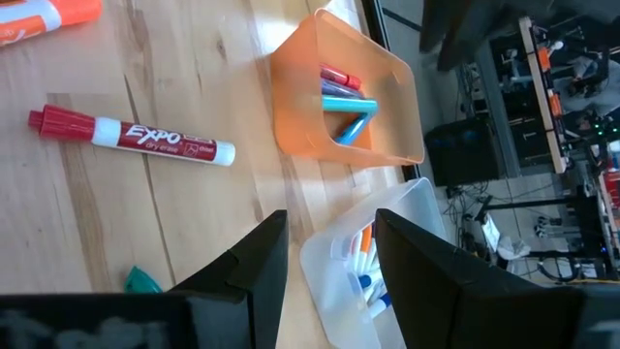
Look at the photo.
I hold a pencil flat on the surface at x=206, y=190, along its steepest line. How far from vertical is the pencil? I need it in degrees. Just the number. 90
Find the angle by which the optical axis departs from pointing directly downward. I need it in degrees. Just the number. 47
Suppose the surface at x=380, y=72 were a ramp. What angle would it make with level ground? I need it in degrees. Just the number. 88
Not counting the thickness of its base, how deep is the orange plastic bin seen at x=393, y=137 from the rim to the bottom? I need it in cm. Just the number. 6.4
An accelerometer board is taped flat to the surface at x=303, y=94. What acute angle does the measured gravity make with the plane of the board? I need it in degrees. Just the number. 7
